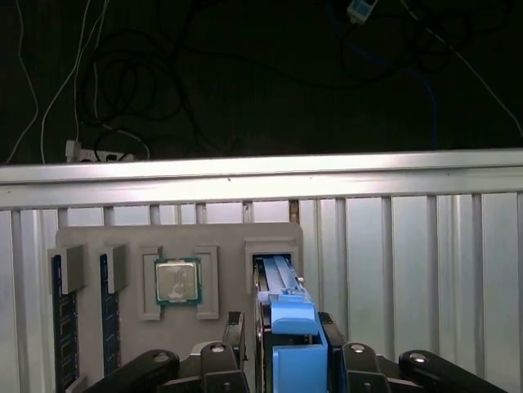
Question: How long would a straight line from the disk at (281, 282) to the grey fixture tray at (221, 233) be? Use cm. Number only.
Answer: 10.4

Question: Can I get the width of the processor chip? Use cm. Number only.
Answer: 3.7

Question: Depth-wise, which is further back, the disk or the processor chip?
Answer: processor chip

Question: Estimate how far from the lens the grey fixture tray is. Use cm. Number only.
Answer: 27.0

